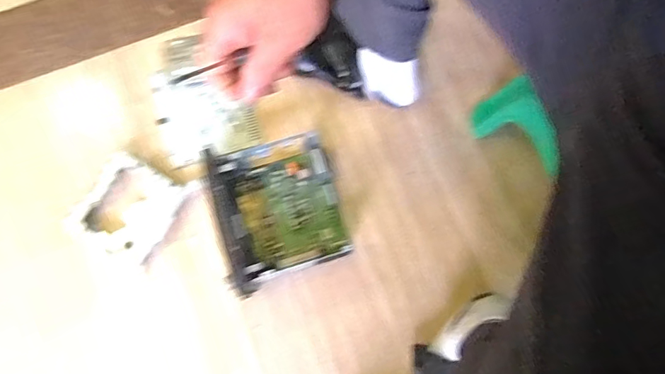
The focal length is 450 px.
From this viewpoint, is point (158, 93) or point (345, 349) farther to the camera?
point (158, 93)

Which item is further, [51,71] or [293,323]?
[51,71]

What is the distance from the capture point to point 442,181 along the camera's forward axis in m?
0.744

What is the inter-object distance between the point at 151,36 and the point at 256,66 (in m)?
0.583

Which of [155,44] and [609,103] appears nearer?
[609,103]

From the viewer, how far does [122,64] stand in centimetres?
78.5

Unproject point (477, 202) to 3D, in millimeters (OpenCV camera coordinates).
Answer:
(236, 26, 730)

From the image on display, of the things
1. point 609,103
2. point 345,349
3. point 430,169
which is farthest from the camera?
point 430,169

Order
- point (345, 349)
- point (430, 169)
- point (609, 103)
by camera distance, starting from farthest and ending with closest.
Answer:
point (430, 169), point (345, 349), point (609, 103)

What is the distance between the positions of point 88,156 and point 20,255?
0.192m

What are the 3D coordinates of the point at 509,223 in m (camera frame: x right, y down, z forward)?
(0.283, 0.058, 0.715)

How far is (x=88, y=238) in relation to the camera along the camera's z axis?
70.6 cm

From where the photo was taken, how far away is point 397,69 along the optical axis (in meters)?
0.705

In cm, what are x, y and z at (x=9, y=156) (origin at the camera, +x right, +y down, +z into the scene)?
(-53.0, -5.1, 73.7)

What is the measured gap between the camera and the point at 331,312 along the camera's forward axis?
690mm

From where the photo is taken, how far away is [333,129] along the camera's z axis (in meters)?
0.745

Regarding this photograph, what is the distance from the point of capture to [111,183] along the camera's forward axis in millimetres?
711

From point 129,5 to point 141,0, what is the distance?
0.076 feet

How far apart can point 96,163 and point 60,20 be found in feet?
0.892

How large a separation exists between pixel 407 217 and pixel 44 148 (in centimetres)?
61.3

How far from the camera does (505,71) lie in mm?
766

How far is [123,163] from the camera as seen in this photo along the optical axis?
71.5cm

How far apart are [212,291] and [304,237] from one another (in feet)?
0.546
